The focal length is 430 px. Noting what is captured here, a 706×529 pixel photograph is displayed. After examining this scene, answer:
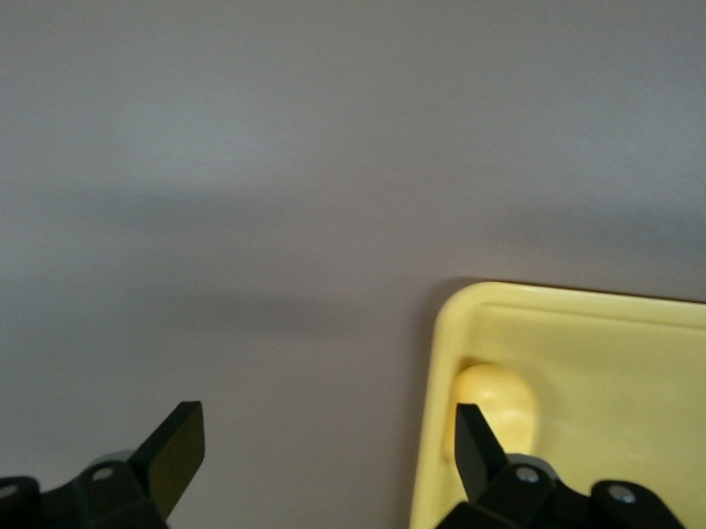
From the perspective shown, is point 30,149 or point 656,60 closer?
point 656,60

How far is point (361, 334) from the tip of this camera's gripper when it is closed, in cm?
16.6

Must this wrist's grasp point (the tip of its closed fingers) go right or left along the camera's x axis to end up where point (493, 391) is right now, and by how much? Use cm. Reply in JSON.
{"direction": "right", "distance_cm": 10.2}

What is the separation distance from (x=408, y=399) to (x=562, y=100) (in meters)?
0.24

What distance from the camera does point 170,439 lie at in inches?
4.94

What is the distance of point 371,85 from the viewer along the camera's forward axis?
29.4 cm

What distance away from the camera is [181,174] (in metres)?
0.33

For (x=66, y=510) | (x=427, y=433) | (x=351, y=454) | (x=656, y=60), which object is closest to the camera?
(x=66, y=510)

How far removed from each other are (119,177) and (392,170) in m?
0.22

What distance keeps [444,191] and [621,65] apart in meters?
0.13

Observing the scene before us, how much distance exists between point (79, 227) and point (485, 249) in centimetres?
33.0

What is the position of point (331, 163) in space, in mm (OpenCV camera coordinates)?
(-18, -76, 309)

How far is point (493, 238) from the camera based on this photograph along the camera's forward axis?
29.7 cm

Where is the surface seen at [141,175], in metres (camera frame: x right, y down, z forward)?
(-0.171, -0.074, 0.338)

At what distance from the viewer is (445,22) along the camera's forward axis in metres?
0.28

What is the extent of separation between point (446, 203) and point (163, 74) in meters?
0.23

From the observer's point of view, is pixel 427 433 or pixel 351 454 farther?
pixel 351 454

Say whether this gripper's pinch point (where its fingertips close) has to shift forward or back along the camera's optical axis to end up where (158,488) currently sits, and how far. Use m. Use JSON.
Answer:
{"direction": "back", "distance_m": 0.046}

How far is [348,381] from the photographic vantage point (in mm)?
339

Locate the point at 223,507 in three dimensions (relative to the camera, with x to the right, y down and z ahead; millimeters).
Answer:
(-120, 216, 383)

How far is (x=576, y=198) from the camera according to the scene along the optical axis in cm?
28.3

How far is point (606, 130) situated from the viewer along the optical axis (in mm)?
273

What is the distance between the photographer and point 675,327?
0.29 metres

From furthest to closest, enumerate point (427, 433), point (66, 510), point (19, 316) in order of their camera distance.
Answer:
point (19, 316) → point (427, 433) → point (66, 510)

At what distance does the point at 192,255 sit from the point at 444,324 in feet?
0.67

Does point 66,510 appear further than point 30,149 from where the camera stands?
No

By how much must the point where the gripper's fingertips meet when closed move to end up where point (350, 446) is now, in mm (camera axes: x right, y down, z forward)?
(5, 84, 185)
